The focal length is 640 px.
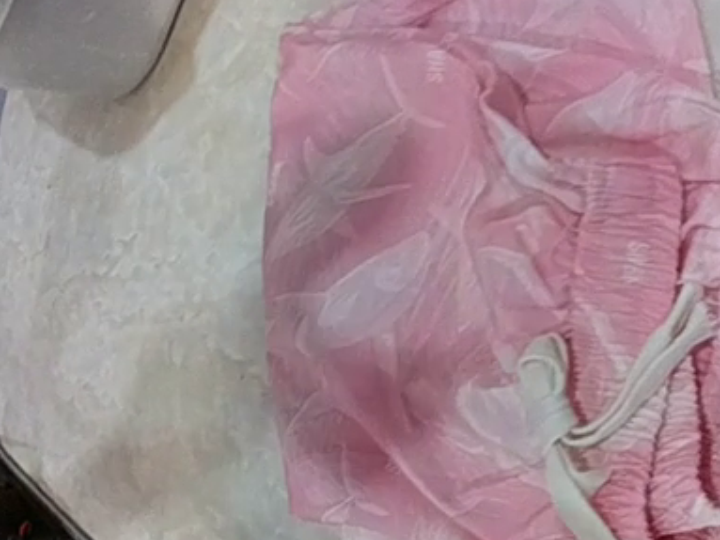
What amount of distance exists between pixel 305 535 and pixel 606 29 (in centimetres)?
31.6

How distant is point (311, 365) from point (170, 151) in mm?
212

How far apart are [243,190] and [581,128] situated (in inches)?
8.58

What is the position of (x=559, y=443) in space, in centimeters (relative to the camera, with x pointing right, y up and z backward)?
(7.0, -6.2, -21.7)

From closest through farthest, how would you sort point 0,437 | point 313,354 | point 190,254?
1. point 313,354
2. point 190,254
3. point 0,437

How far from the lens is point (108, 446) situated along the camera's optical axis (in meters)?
0.477

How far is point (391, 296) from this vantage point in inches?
11.51

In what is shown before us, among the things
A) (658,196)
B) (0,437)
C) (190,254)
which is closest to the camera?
(658,196)

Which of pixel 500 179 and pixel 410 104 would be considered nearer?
pixel 500 179

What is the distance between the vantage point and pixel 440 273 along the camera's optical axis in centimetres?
28.0

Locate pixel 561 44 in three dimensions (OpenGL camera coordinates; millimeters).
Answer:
(92, 106, -276)

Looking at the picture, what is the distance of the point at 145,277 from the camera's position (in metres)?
0.448

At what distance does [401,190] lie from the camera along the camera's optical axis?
29.7 cm

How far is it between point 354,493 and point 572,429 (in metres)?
0.118

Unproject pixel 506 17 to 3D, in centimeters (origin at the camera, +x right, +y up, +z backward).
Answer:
(7.0, 12.4, -29.3)

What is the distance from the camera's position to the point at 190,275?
1.371ft

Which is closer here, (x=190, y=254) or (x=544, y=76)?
(x=544, y=76)

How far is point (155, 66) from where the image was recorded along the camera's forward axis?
459 millimetres

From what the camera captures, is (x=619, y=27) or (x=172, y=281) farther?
(x=172, y=281)

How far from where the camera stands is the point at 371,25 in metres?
0.336

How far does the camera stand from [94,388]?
48.9cm

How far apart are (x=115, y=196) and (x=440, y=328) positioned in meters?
0.315

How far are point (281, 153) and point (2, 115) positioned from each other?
483 millimetres
